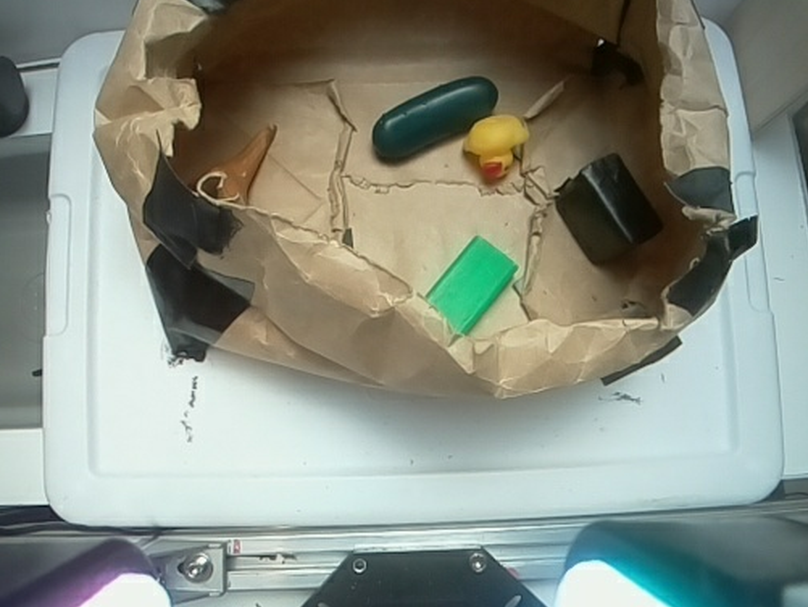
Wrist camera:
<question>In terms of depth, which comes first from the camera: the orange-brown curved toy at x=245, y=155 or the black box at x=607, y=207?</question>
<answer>the black box</answer>
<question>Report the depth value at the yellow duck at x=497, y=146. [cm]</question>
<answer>28cm</answer>
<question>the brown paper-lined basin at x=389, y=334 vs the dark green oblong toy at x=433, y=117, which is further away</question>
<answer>the dark green oblong toy</answer>
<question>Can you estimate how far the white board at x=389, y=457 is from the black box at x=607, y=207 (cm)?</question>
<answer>17cm</answer>
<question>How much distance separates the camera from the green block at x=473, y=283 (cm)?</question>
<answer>29cm</answer>
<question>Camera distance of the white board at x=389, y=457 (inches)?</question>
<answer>12in</answer>
